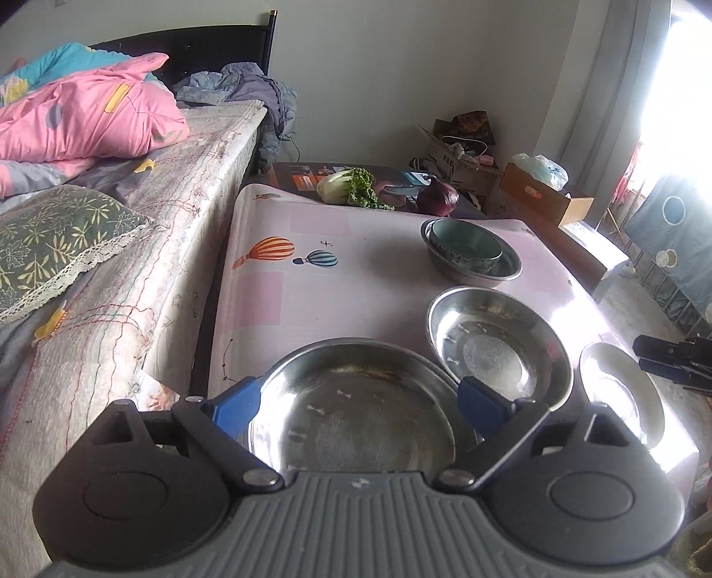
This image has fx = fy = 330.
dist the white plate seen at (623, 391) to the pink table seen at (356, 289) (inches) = 17.1
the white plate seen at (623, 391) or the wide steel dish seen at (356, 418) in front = wide steel dish
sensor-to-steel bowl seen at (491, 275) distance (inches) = 17.7
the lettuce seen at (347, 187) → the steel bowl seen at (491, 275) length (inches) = 14.7
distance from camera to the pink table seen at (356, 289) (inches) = 17.0
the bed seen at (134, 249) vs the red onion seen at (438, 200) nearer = bed
